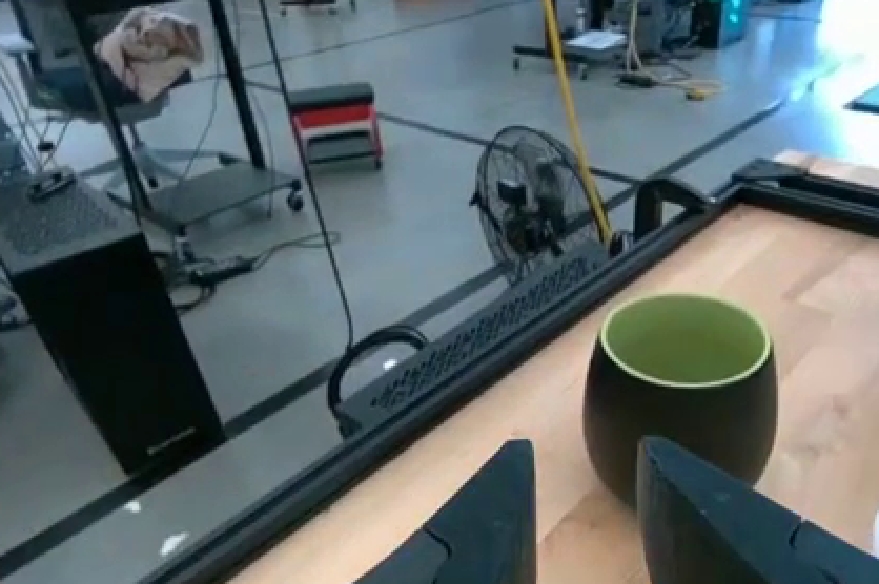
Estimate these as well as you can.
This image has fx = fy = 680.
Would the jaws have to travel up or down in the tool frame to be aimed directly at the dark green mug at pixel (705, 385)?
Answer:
down
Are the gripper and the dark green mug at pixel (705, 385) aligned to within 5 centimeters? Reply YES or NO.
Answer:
NO
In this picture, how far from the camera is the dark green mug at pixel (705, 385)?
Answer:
31.5 centimeters
